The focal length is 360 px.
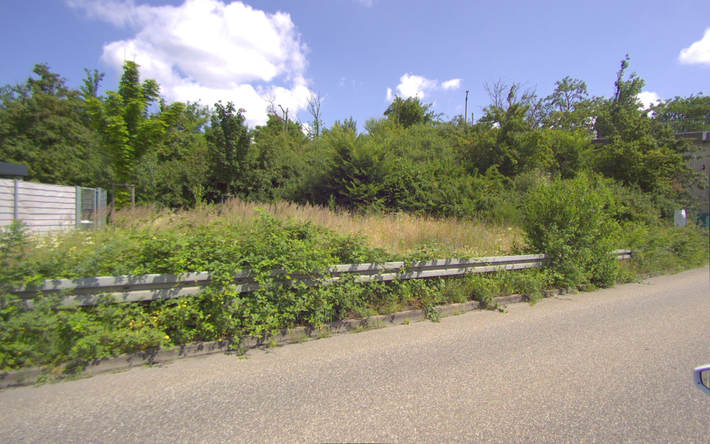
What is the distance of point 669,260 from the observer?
1359cm

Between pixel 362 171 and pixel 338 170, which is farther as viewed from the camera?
pixel 338 170

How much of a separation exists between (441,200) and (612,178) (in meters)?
11.4

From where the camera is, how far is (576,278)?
8.91m

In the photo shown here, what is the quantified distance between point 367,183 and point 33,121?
2753cm

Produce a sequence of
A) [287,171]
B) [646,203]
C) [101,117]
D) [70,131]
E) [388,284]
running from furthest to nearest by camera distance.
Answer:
1. [70,131]
2. [287,171]
3. [646,203]
4. [101,117]
5. [388,284]

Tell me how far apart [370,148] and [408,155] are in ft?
18.4

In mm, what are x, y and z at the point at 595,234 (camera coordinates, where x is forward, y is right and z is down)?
(10089, 6578, 252)

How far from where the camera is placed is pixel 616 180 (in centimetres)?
2065

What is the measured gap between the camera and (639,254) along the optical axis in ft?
40.7

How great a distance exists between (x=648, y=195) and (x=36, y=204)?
27.6m

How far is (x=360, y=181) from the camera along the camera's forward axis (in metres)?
20.9

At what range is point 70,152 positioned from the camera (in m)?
28.2

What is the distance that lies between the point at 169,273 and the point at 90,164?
29.1 metres

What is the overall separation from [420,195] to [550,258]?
11.7 metres

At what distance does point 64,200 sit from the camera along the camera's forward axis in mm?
13763

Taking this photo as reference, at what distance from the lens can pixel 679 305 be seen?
23.4 feet

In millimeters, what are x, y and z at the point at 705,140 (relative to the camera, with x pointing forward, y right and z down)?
(25247, 24135, -5629)

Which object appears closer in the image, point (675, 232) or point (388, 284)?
point (388, 284)

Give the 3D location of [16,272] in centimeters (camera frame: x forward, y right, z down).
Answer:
(379, -355, 48)

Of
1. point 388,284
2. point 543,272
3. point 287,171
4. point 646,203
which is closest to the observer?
point 388,284

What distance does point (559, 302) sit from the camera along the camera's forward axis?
285 inches

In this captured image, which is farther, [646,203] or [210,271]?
[646,203]
